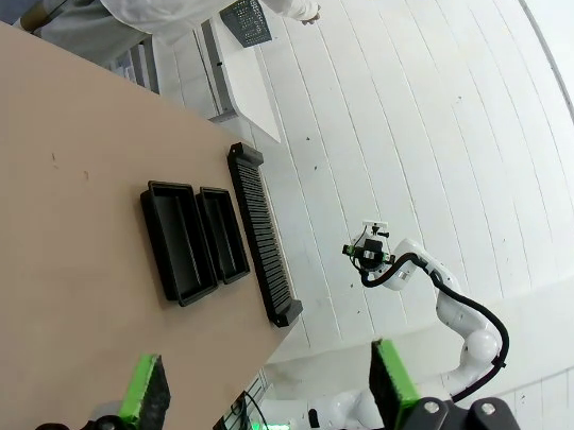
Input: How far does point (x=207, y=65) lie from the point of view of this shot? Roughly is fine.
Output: approximately 234 cm
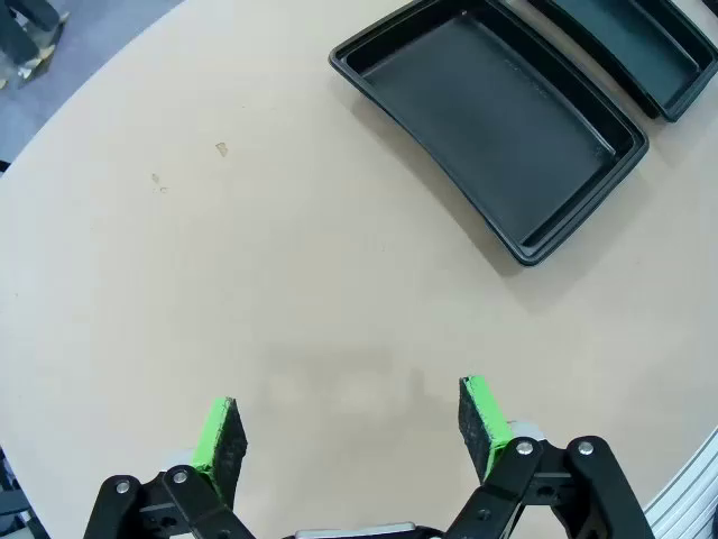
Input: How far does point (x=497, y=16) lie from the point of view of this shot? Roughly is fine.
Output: approximately 26 cm
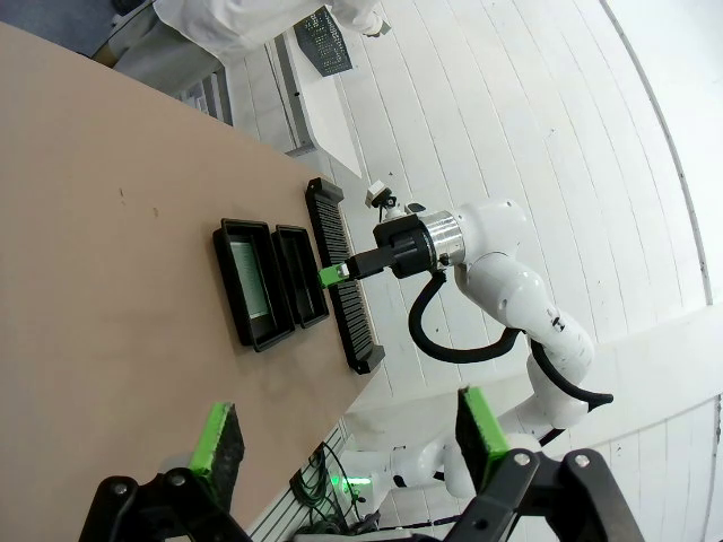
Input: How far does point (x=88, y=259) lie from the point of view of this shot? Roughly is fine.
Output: approximately 33 cm
